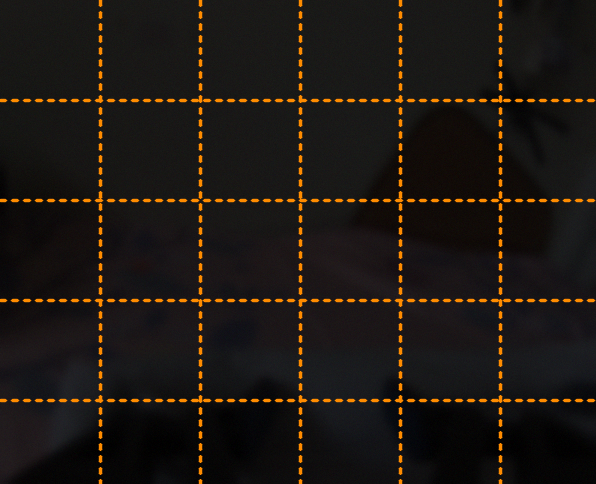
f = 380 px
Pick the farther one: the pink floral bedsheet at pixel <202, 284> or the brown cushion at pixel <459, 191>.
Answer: brown cushion
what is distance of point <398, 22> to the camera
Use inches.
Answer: 15.9
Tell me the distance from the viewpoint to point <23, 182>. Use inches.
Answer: 13.6
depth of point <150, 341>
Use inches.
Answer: 8.9
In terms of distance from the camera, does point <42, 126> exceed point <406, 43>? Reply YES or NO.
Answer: NO
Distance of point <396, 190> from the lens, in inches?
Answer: 18.9
